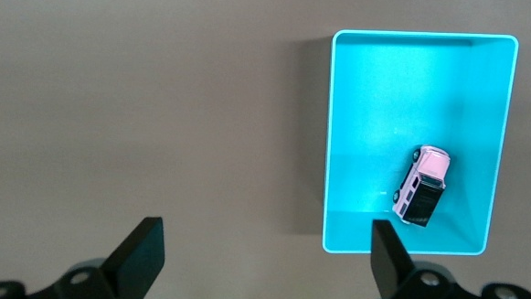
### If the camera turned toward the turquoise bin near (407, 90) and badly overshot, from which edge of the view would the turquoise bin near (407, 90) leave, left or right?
Left.

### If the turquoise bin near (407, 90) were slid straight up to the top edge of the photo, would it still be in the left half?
No.

